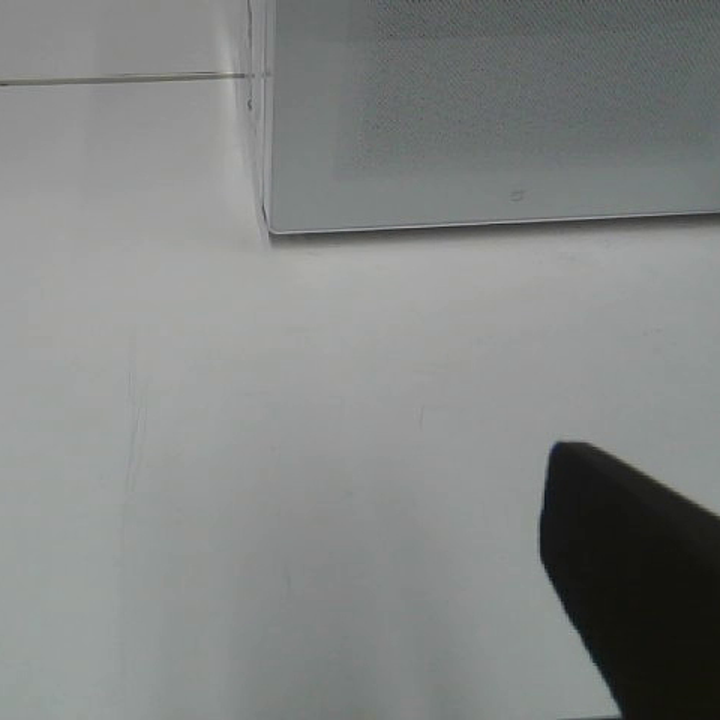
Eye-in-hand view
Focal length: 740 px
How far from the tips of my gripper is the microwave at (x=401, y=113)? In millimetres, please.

375 millimeters

